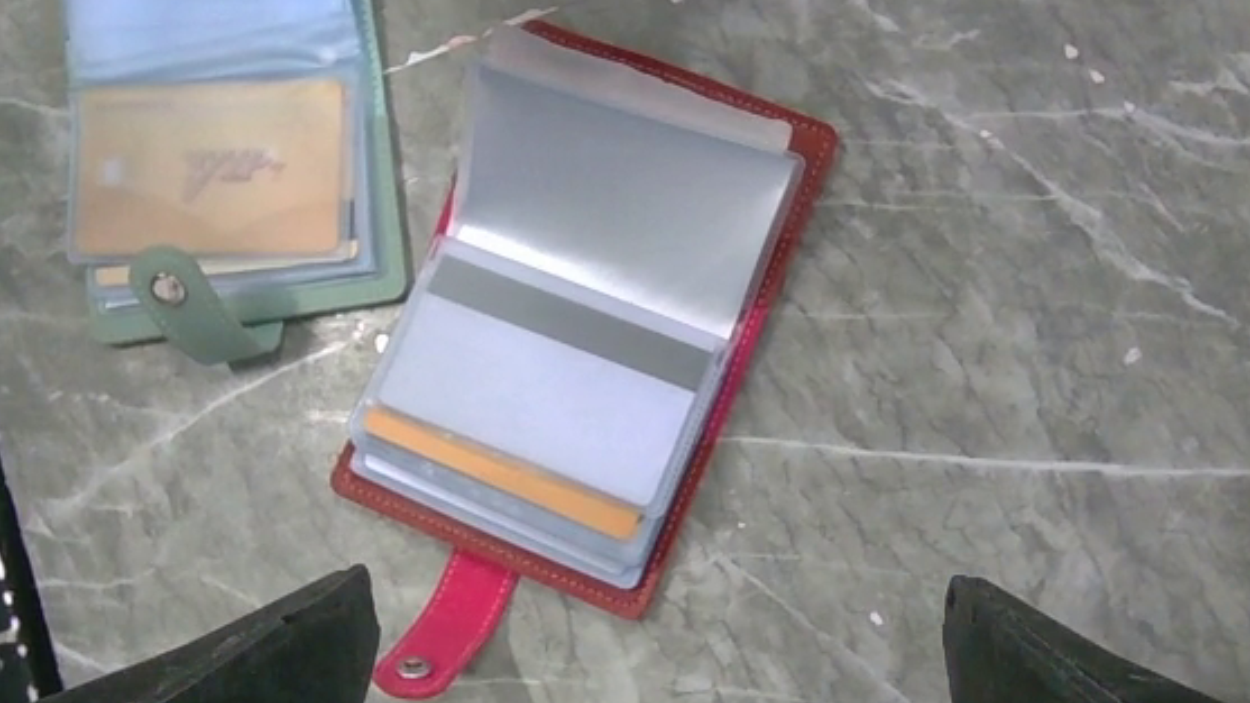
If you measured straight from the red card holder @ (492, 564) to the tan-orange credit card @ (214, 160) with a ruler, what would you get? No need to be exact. Approximately 6 in
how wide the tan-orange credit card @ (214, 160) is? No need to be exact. Approximately 2 in
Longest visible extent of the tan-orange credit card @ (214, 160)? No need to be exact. Approximately 3 in
